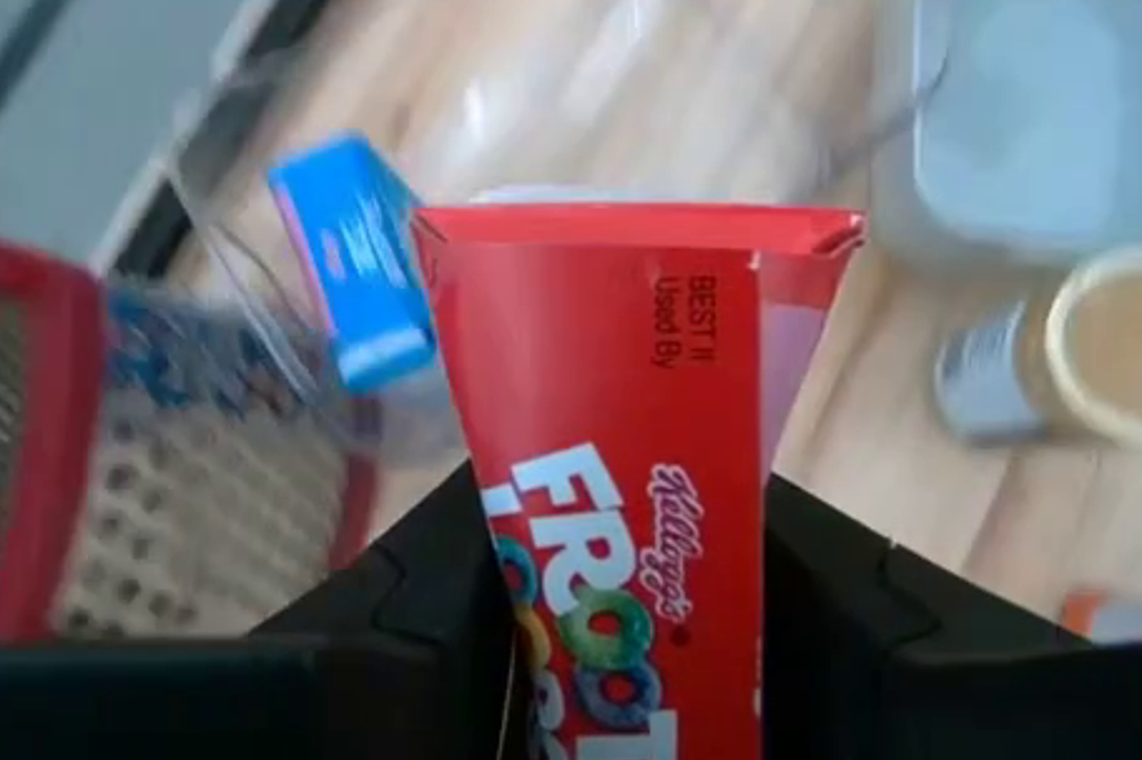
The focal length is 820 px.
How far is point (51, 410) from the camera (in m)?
0.19
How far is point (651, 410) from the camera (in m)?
0.07
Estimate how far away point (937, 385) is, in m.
0.33
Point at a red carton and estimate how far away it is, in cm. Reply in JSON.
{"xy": [633, 312], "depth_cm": 6.7}
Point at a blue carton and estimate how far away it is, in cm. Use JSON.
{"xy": [342, 196], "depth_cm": 25.8}
